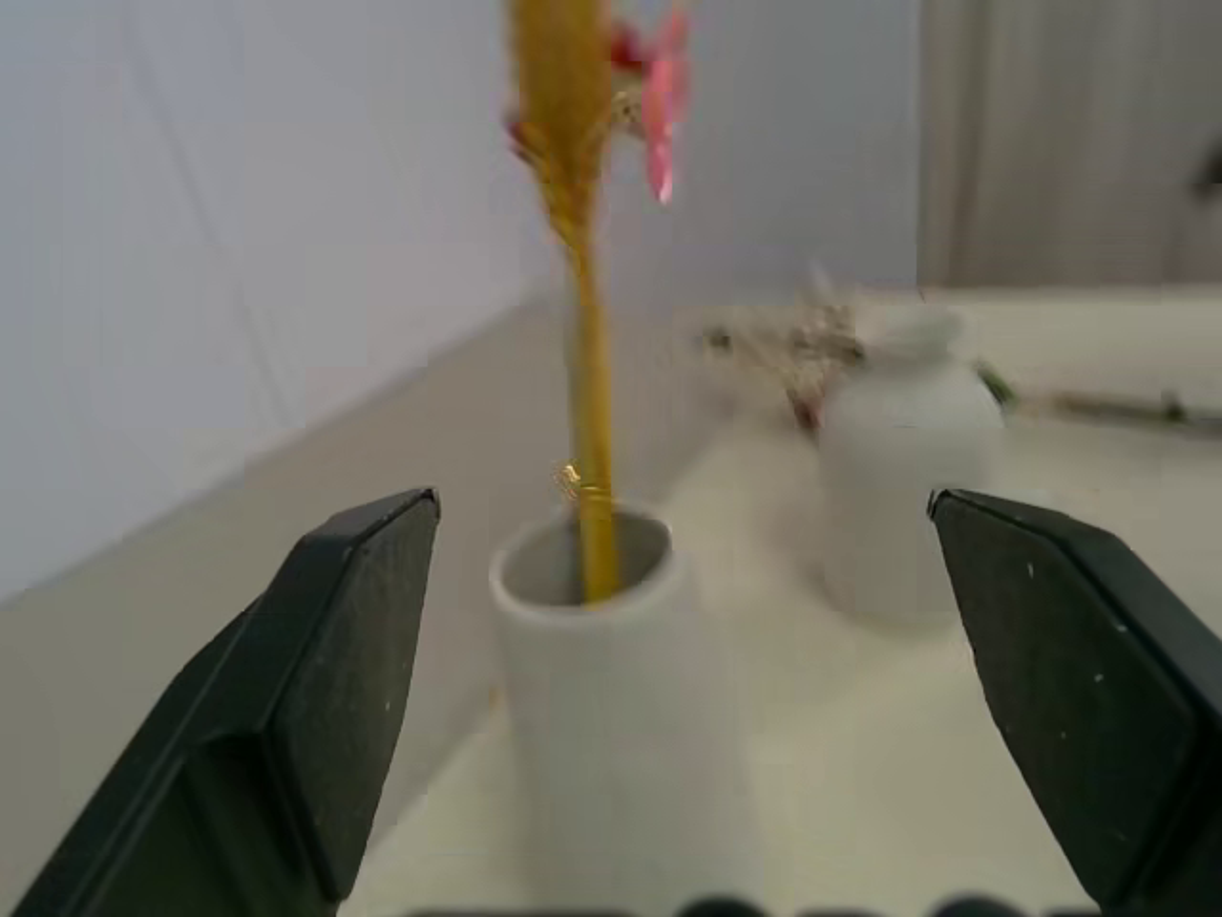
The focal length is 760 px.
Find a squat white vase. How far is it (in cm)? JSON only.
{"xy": [909, 428], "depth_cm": 30.9}
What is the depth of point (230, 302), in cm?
64.3
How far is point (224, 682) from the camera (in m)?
0.062
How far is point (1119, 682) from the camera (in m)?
0.066
